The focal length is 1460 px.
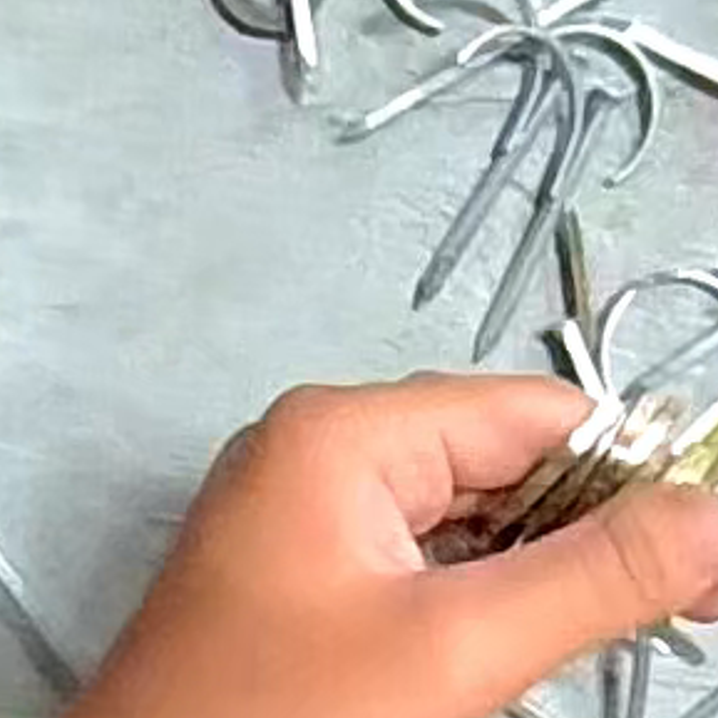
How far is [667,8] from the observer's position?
1.093 feet

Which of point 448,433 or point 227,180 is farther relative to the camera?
point 227,180

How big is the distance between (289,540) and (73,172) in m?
0.143

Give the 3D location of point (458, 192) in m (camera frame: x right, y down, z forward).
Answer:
(0.023, -0.038, 0.336)

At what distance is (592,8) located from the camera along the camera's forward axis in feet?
1.087

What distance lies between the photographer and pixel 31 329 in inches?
13.26

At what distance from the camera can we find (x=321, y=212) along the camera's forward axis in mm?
337

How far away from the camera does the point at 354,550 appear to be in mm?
223

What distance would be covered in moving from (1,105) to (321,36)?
0.072 meters

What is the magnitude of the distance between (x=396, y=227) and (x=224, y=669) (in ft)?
0.483

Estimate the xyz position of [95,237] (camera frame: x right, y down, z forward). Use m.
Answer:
(-0.059, -0.027, 0.337)

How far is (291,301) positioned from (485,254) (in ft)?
0.151

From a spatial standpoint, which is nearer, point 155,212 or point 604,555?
point 604,555

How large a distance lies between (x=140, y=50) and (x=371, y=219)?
0.205 ft

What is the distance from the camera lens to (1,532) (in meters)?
0.340

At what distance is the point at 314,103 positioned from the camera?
0.332 meters

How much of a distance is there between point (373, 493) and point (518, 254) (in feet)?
0.402

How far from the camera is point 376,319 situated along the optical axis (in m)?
0.340

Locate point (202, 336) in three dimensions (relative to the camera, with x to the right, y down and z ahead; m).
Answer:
(-0.036, -0.005, 0.340)

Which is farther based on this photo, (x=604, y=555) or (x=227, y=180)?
(x=227, y=180)

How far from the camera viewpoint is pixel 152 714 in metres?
0.216
